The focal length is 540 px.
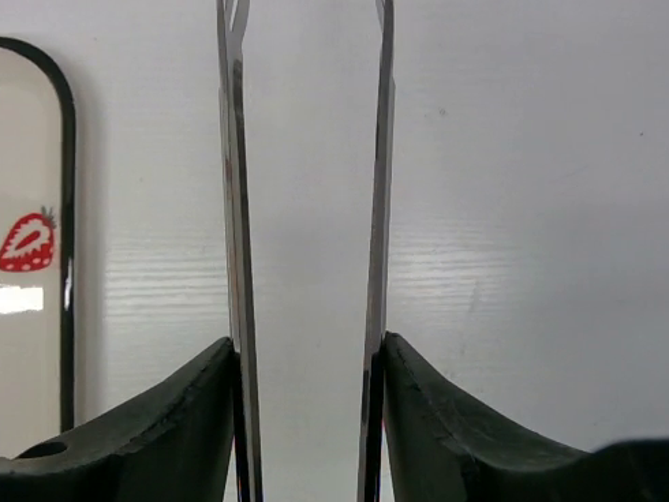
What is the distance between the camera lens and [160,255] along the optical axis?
11.25 inches

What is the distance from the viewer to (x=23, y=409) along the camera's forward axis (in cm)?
28.3

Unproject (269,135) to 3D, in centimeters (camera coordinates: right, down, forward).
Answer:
(-3.4, -6.0, 28.6)

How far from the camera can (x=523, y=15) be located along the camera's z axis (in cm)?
28.3

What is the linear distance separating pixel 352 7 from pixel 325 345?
0.582ft

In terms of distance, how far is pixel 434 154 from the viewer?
28.2 centimetres

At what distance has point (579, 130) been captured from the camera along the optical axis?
0.915 ft

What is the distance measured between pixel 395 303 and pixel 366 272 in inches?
0.86

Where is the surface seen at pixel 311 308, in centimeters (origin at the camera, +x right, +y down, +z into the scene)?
(-1.2, 3.0, 28.1)

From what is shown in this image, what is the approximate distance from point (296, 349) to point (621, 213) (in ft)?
0.592

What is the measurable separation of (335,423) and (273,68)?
7.43 inches

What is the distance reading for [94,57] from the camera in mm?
292

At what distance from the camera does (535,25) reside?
28.3cm

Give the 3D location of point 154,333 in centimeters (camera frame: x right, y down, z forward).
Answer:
(-9.6, 4.4, 28.4)

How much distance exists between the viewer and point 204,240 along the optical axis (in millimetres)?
285

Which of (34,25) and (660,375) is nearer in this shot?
(660,375)

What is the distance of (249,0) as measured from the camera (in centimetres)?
29.0

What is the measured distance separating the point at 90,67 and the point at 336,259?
168 mm

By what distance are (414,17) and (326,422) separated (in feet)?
0.708

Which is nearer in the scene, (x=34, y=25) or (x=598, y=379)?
(x=598, y=379)
